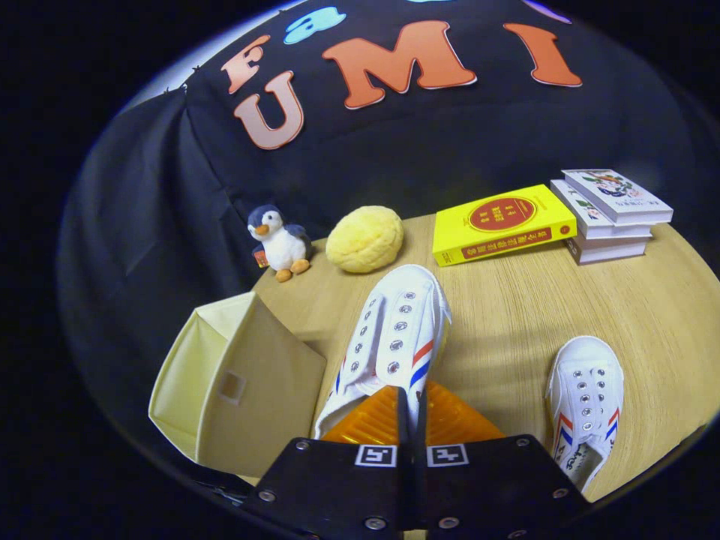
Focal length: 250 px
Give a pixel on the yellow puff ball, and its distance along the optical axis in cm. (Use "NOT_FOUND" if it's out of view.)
(364,238), 46.1 centimeters

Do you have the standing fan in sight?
no

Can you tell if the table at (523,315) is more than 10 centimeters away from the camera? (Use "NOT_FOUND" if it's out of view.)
yes

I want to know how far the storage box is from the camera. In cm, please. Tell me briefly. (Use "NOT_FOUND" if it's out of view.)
21.0 centimeters or so.

